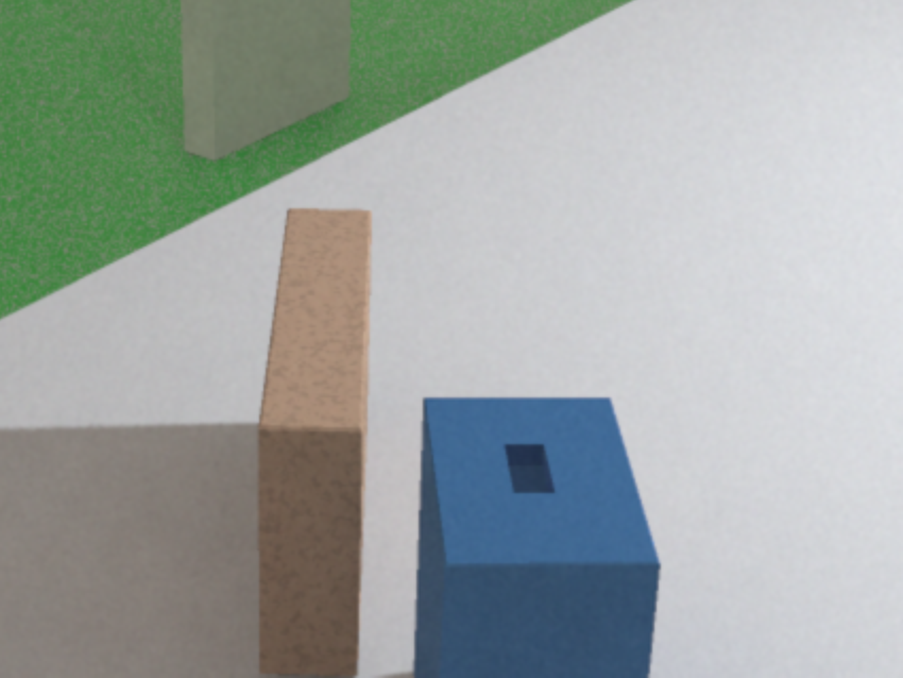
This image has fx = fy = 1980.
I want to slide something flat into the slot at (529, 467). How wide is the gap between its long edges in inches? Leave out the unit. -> 0.4
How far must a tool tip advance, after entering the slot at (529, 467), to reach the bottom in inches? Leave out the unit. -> 0.2
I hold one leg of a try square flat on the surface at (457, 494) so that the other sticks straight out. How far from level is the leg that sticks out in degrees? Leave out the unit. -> 90
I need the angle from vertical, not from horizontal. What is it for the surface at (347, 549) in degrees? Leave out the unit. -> 0
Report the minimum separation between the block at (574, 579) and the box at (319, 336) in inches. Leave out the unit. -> 0.6
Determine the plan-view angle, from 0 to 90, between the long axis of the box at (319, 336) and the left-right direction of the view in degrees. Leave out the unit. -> 89
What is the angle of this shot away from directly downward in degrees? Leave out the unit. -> 62
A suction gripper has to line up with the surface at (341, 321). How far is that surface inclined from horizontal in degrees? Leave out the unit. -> 0
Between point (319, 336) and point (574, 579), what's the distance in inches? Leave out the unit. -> 4.9
